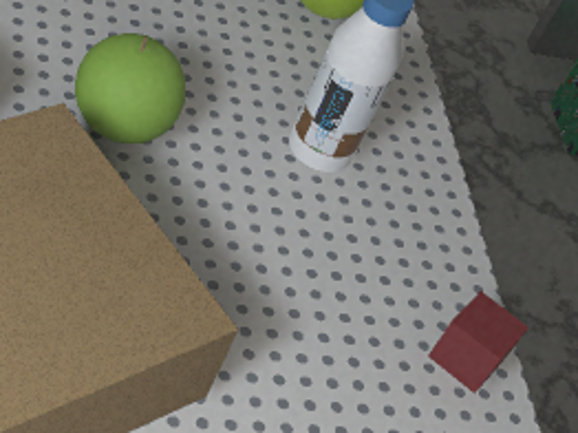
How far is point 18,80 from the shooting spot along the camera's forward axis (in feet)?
2.881

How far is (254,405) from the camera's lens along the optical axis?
758 millimetres

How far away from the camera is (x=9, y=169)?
72.8 cm

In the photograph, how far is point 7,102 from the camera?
2.825 ft
